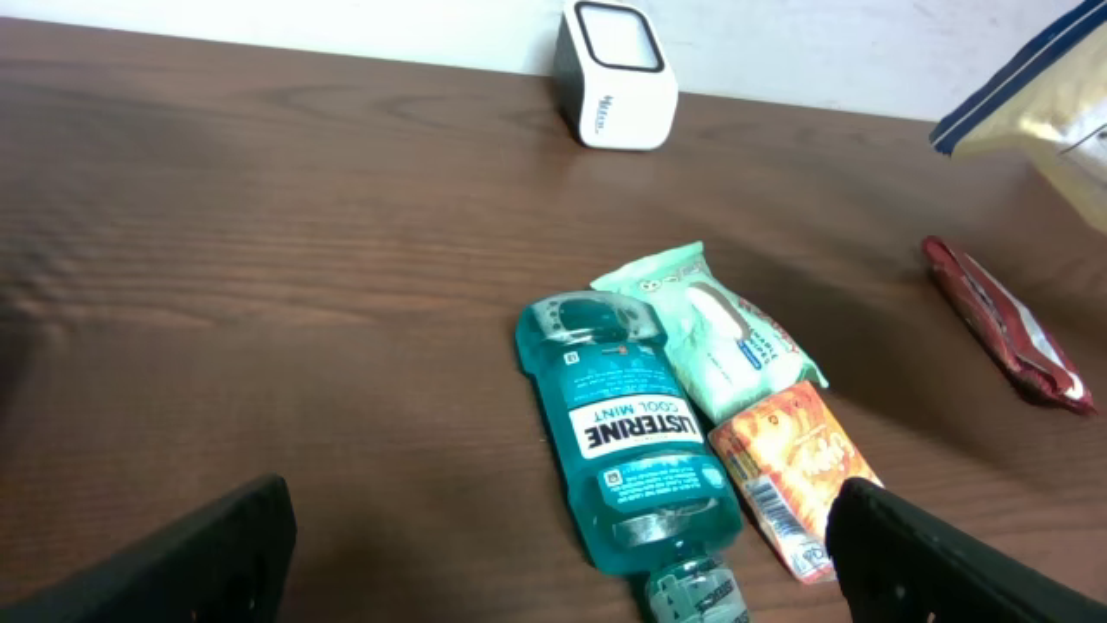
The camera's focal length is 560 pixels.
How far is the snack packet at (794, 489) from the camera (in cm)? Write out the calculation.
Real span: about 5.3 cm
Opposite edges: (756, 516), (856, 447)
Span in pixels = sqrt((856 - 756)^2 + (516 - 447)^2) = 121 px
Distance from the camera = focal length * real span / span in pixels = 560 * 5.3 / 121 = 24.5 cm
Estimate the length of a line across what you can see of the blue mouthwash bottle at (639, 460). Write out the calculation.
Real span: about 6.0 cm
Opposite edges: (568, 490), (700, 435)
Span in pixels = sqrt((700 - 568)^2 + (490 - 435)^2) = 143 px
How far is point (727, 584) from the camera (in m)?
0.21
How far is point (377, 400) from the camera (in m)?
0.26
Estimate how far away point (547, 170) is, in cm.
44.5
